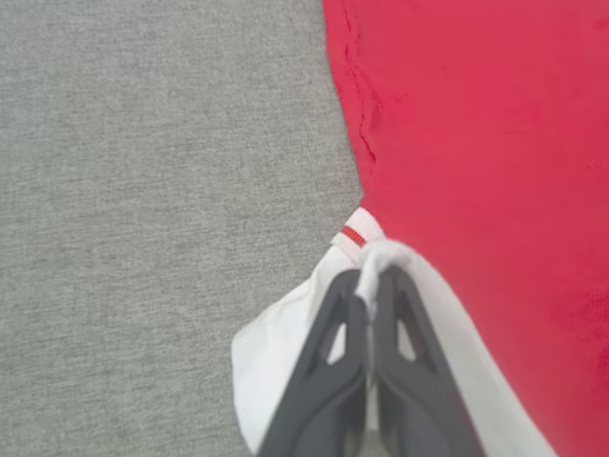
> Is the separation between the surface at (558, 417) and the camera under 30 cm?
yes
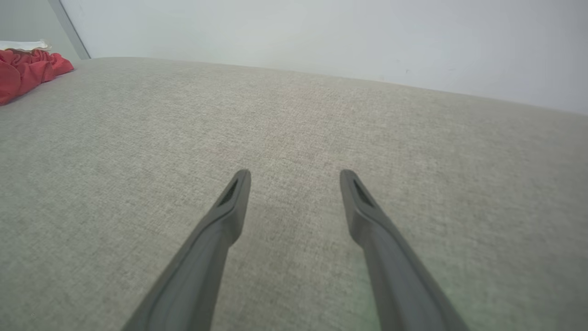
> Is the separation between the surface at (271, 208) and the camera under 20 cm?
yes
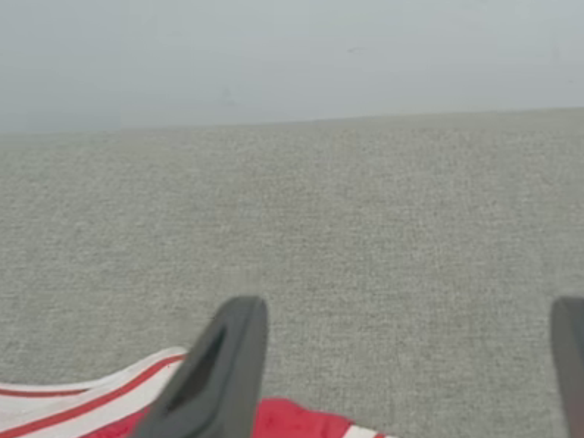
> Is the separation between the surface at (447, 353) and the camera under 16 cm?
no
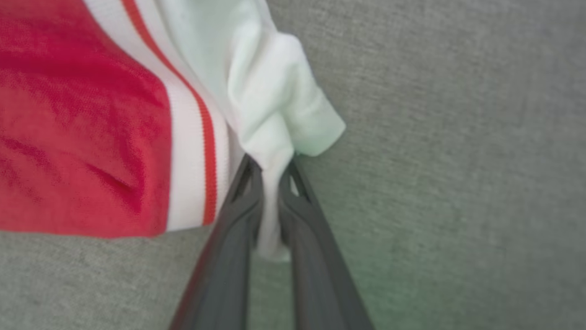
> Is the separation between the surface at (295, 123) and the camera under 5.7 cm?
no
